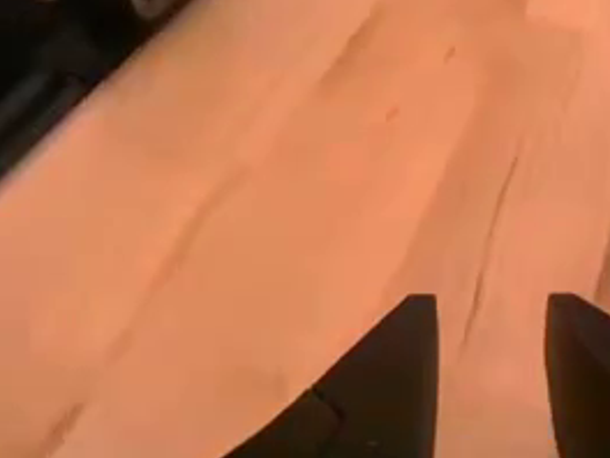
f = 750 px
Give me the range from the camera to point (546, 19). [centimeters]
around 23.9 cm
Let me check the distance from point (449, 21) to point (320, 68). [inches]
around 1.9 in
